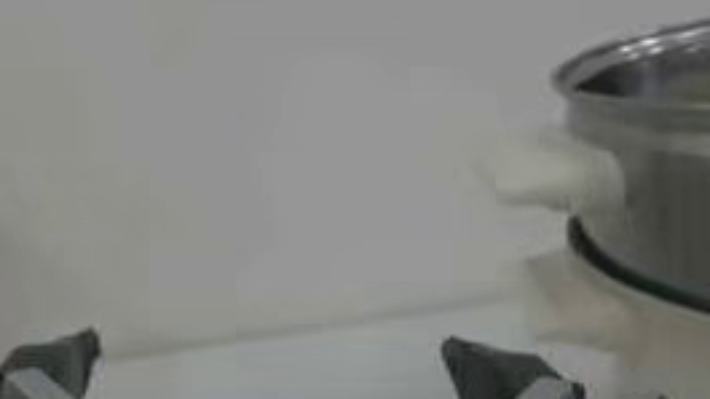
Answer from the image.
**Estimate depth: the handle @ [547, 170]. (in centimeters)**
33.2 cm

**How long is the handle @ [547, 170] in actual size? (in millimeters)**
54 mm

